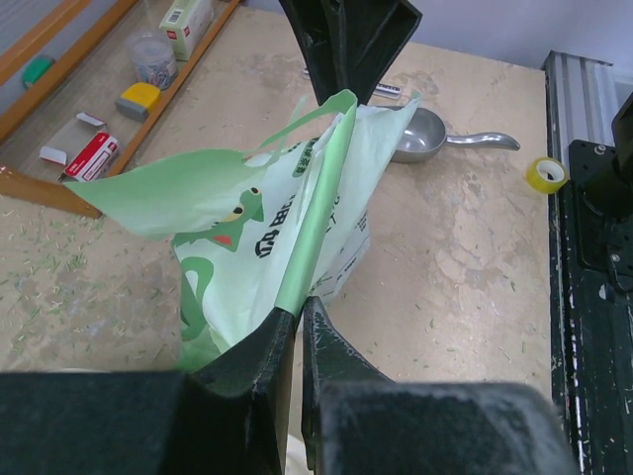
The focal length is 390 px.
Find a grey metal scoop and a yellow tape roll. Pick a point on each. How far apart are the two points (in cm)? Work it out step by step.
Grey metal scoop: at (425, 136), depth ≈ 52.1 cm
Yellow tape roll: at (546, 175), depth ≈ 50.9 cm
Gap across the image ≈ 16.8 cm
Depth gap = 52.1 − 50.9 = 1.2 cm
Distance = √(gap across the image² + depth gap²) = √(16.8² + 1.2²) = 16.8 cm
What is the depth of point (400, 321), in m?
0.408
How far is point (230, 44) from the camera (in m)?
0.611
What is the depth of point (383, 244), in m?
0.451
